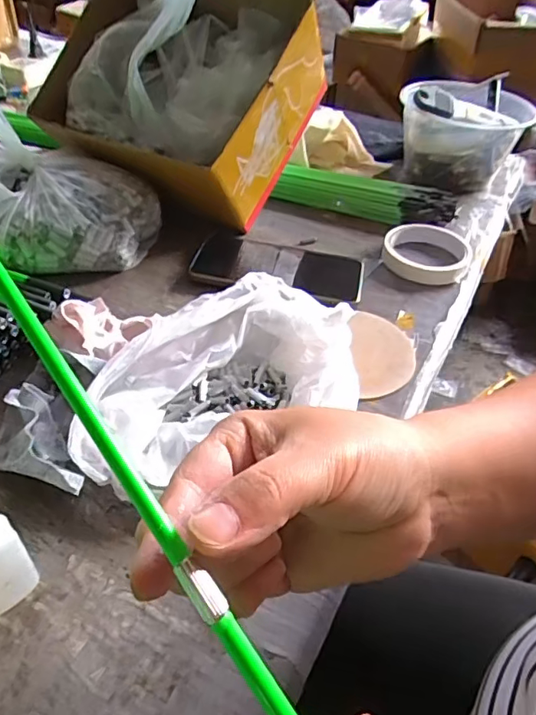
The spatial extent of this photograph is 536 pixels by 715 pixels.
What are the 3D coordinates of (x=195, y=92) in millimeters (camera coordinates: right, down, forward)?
(-72, -260, 521)

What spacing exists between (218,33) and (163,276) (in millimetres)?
272

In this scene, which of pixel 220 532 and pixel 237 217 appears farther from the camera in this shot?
pixel 237 217

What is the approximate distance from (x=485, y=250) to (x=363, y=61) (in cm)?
141.2

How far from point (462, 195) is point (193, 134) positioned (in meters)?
0.338

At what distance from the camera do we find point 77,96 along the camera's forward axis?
1.740ft

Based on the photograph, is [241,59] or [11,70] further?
[11,70]

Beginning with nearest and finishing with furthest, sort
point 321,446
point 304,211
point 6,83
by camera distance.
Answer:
1. point 321,446
2. point 304,211
3. point 6,83

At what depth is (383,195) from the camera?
1.914ft

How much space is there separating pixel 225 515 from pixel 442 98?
0.596 meters

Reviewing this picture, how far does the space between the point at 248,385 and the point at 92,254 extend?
7.94 inches

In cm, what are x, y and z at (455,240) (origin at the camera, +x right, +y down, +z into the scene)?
(19.6, -12.2, 55.3)

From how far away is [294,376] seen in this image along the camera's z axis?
381 millimetres

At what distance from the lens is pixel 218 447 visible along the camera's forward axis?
0.194 m

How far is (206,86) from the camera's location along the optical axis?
1.710 ft

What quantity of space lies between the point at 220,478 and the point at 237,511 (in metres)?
0.034

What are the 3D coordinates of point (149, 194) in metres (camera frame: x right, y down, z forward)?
(-0.114, -0.157, 0.511)

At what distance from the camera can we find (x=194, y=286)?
49.8 centimetres

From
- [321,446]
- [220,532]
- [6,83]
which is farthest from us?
[6,83]

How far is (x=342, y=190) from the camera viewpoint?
59.3 cm

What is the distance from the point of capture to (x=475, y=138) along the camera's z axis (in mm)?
611

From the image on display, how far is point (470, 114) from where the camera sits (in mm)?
608
